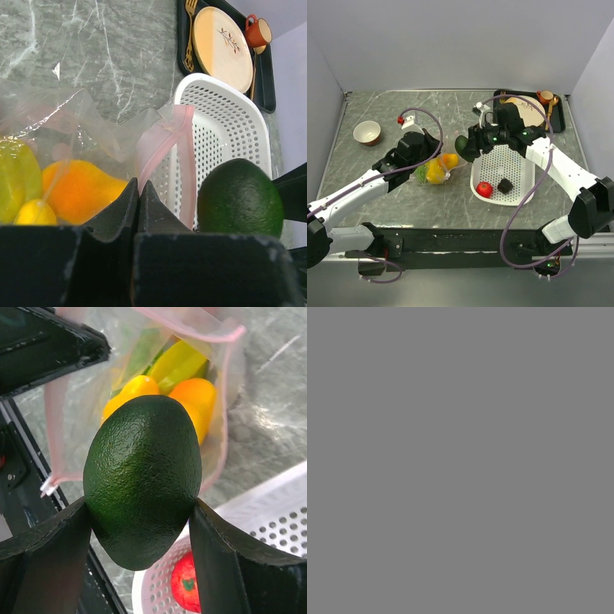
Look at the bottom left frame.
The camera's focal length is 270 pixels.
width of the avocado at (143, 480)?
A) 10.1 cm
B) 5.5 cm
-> B)
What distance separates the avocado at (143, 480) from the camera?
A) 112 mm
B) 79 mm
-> A)
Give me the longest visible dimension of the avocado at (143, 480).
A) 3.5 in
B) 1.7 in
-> A)
